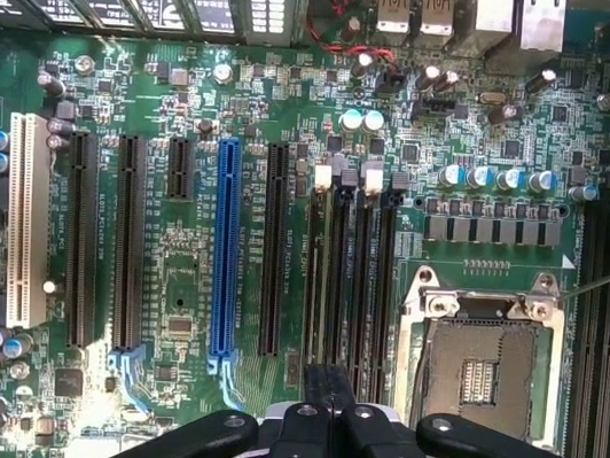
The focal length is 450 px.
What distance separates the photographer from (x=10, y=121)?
0.560 feet

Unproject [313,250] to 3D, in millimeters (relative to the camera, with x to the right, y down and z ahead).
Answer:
(4, 10, 195)

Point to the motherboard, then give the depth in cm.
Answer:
(185, 98), 19.2 cm

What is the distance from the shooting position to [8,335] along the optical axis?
0.591 feet

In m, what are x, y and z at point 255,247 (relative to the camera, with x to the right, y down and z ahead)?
(-0.022, 0.008, 0.194)

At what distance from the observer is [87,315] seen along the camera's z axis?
0.594 feet

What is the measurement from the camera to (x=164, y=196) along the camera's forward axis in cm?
19.0

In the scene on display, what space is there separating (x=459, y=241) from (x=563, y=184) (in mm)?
54

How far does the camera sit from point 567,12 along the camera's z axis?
19.4cm

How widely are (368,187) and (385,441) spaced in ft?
0.350

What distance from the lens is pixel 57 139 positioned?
17.5 centimetres

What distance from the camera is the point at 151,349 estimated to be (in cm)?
19.0

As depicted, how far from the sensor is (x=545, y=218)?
0.205 m

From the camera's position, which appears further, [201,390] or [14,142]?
[201,390]

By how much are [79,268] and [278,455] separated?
0.130 metres

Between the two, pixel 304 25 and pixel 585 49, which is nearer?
pixel 304 25

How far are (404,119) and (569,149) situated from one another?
0.249 ft
